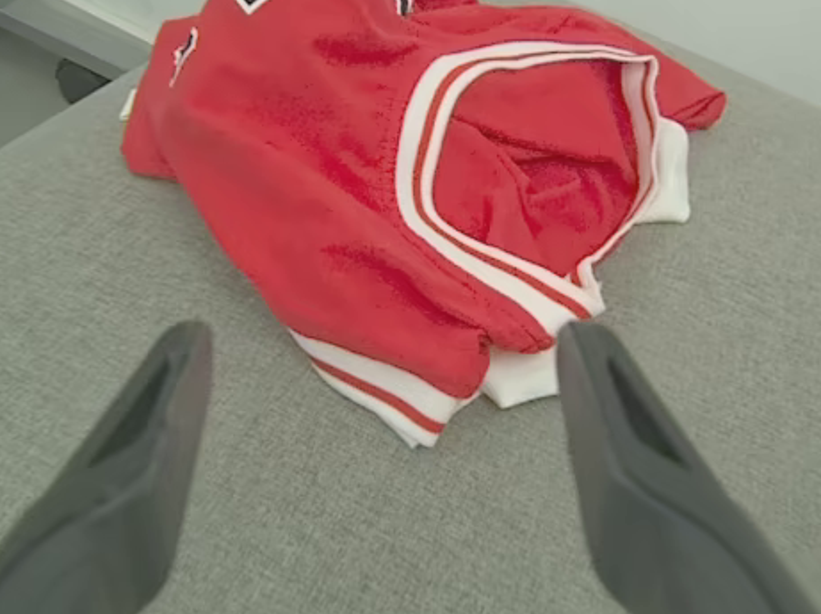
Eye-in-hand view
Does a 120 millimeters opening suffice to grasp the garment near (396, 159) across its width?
No.

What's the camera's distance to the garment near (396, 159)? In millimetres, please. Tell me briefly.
Close to 282 millimeters.

